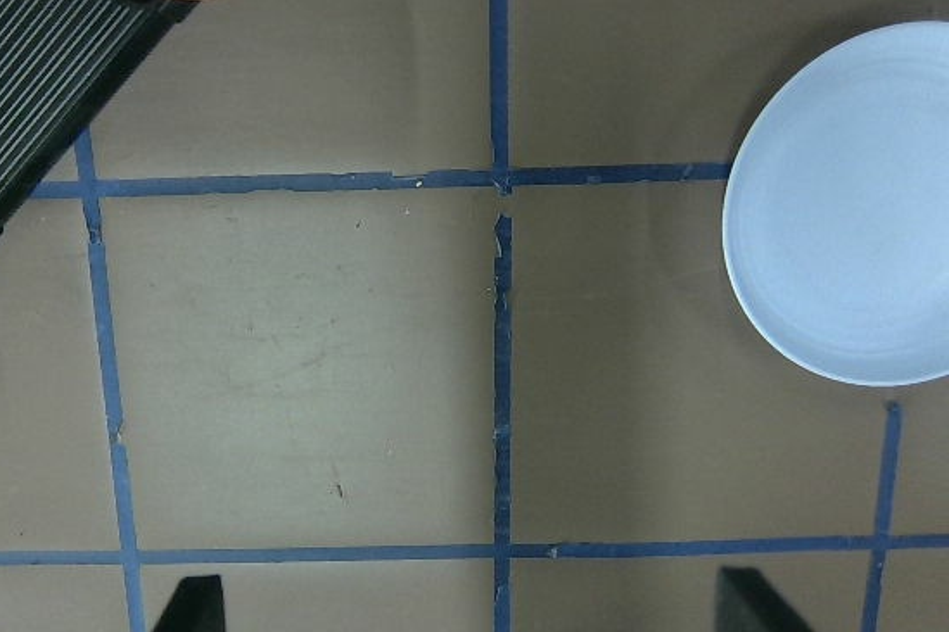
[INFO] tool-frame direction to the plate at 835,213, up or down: up
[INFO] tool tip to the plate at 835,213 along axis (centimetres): 31.3
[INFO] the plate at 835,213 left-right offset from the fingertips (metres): right: 0.236
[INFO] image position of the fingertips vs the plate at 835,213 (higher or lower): lower
